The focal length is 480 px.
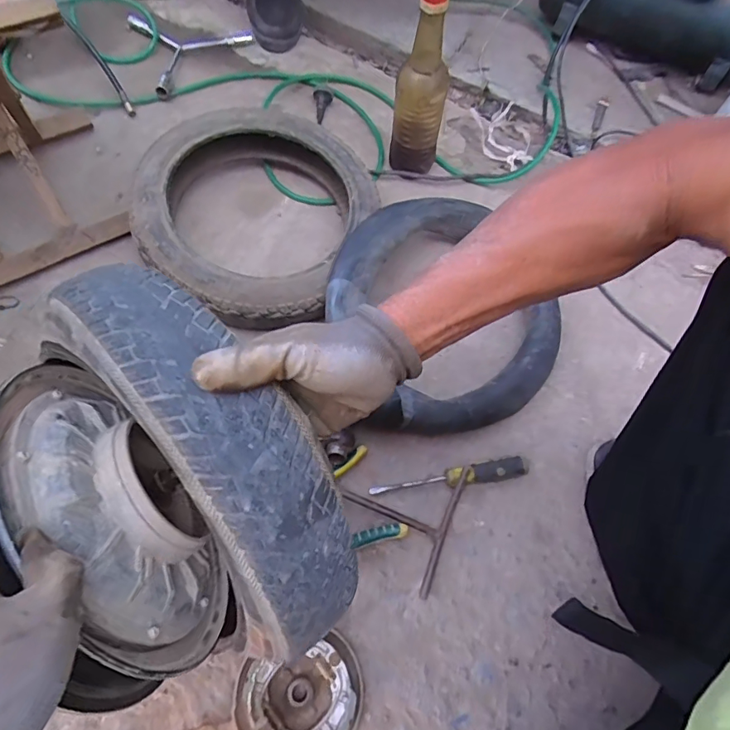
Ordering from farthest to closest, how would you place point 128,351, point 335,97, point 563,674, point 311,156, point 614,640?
point 335,97, point 311,156, point 563,674, point 614,640, point 128,351

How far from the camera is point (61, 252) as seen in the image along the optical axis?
0.660 m

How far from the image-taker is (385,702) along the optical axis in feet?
1.639

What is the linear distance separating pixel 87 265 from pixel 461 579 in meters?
0.645

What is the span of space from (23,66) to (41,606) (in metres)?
1.070

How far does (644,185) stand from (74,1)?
1166 mm

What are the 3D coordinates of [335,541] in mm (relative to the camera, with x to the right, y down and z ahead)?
(-19, 112, 308)

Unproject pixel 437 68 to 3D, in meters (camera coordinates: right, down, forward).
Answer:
(0.100, -0.408, 0.659)

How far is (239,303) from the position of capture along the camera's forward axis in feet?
1.970

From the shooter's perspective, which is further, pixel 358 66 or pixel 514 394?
pixel 358 66

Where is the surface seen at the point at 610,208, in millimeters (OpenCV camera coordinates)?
(154, -99, 307)

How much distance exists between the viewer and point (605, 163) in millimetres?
311

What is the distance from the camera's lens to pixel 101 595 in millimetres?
306

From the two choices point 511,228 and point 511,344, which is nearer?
point 511,228

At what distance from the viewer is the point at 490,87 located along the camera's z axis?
37.59 inches

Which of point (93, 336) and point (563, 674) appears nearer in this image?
point (93, 336)

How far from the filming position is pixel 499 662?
0.526 meters

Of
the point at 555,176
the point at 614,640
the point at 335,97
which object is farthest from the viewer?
the point at 335,97

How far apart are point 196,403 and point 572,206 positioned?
0.865 feet

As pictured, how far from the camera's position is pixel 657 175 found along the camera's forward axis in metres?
0.293

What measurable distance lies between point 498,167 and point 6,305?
0.803 m

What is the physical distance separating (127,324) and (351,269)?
363mm

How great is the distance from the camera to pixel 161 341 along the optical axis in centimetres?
27.8
